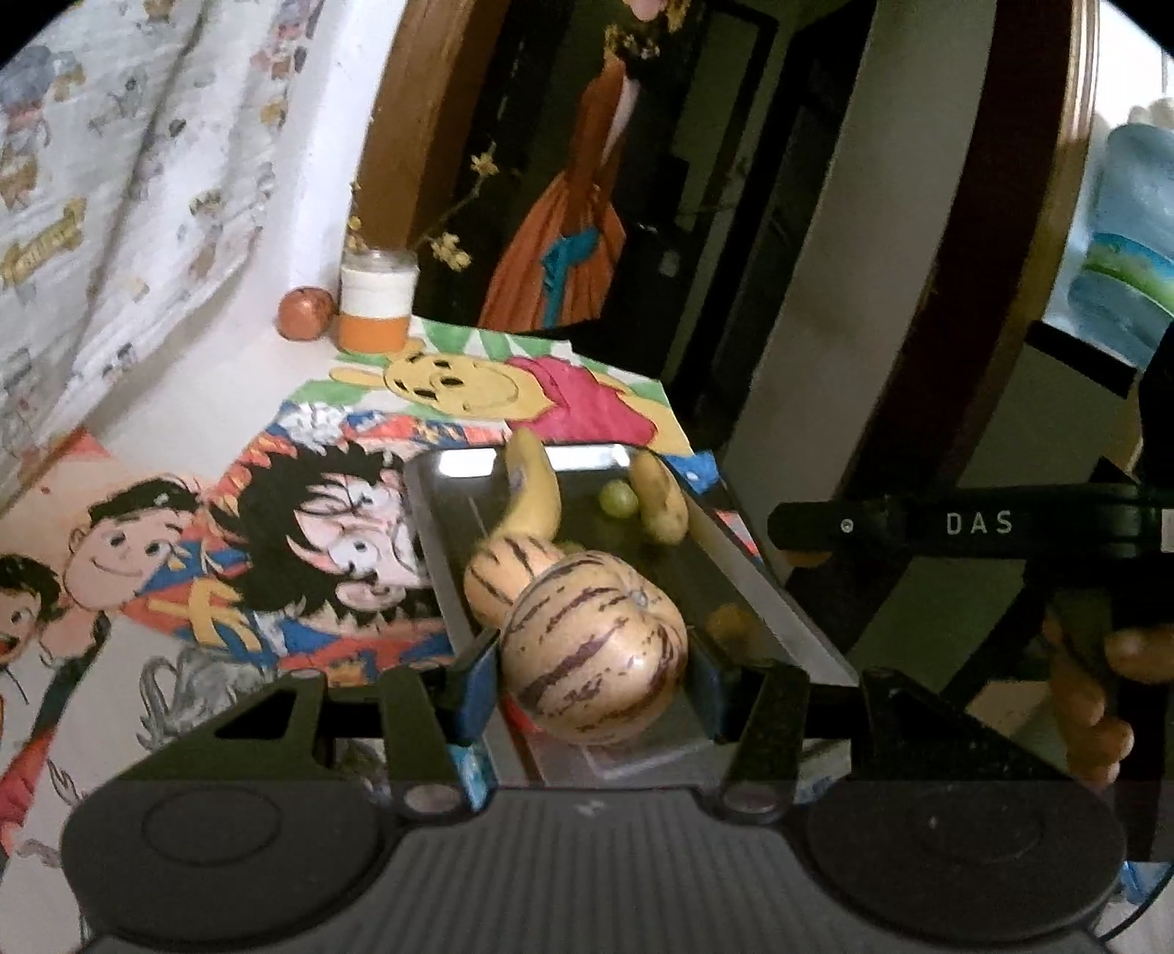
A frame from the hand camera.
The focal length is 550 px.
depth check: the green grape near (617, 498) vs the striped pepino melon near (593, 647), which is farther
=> The green grape
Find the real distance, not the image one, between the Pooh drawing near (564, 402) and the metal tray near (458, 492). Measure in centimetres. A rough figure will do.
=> 22 centimetres
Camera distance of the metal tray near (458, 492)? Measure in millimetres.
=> 367 millimetres
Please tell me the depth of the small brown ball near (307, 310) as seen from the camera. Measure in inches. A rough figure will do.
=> 20 inches
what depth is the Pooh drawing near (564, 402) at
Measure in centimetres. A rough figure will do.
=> 55 centimetres
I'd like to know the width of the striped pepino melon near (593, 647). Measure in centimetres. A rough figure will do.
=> 5 centimetres
